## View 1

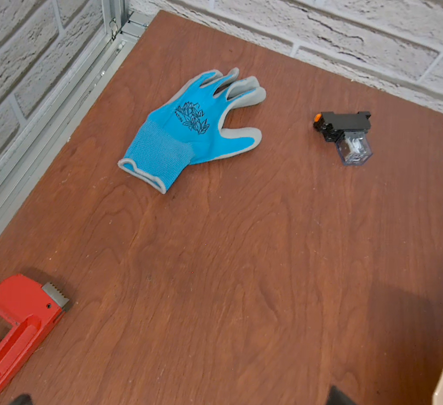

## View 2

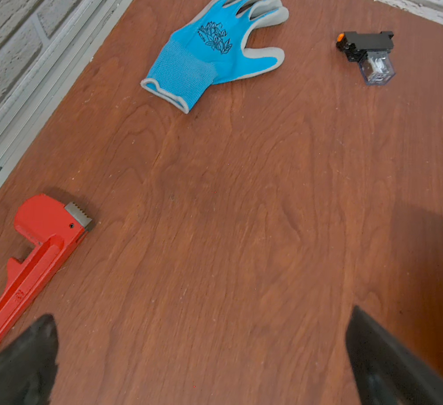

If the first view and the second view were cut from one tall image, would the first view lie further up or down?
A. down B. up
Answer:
B
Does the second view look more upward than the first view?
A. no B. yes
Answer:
A
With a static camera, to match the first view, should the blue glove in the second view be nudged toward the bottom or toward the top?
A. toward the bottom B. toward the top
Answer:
A
